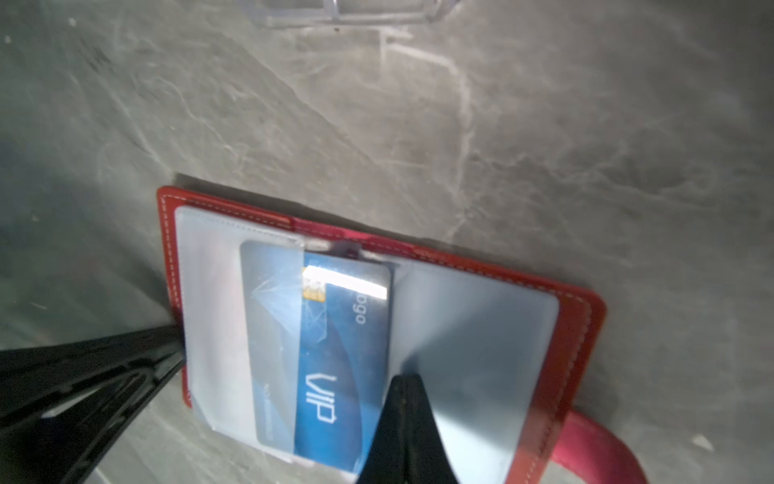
### If a scanner bar swept this photo starting at its right side, which would it pass over later, the blue card @ (x=335, y=356) or the red strap @ (x=587, y=444)?
[A] the red strap [B] the blue card
[B]

### If the camera rolled a half turn around its lens axis, which side of the image would the red strap @ (x=587, y=444) be on, left or right?
[A] left [B] right
[A]

